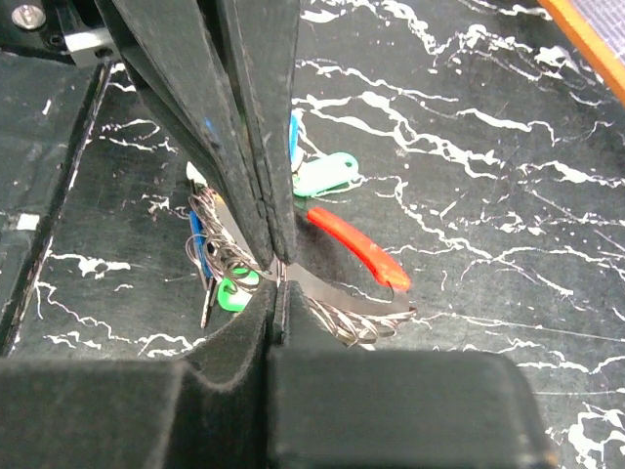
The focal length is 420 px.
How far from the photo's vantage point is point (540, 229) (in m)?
0.30

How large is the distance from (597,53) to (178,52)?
388 mm

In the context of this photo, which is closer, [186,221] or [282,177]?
[282,177]

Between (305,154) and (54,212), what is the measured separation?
0.15 m

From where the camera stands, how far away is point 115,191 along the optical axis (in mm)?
246

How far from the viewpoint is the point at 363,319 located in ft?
0.52

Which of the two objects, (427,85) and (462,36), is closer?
(427,85)

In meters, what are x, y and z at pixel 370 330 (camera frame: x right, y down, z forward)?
(0.022, 0.037, 0.164)

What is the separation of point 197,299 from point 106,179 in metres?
0.09

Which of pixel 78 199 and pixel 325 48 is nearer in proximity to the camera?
pixel 78 199

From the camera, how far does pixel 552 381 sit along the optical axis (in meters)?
0.26

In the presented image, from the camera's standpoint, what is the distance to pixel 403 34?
1.153 feet

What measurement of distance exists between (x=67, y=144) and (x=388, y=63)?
9.34 inches

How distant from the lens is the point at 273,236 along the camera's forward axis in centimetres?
12.5

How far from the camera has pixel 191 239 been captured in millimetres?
243

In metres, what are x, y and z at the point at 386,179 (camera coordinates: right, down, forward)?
(0.050, -0.038, 0.290)

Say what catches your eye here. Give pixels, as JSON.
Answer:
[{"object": "keyring", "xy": [345, 298]}]

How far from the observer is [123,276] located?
0.748ft
